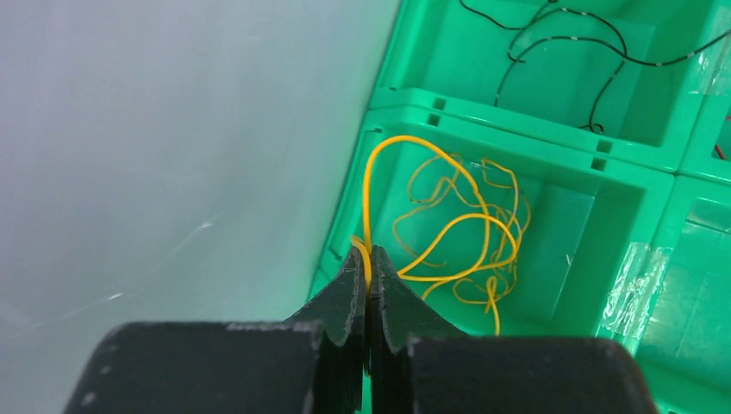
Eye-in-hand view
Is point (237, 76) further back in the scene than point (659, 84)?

No

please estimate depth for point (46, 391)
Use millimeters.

About 104 mm

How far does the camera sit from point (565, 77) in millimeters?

About 266 mm

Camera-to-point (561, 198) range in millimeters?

About 266 mm

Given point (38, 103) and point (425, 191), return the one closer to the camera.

Point (38, 103)

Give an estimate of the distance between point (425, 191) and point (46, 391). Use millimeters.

About 239 mm

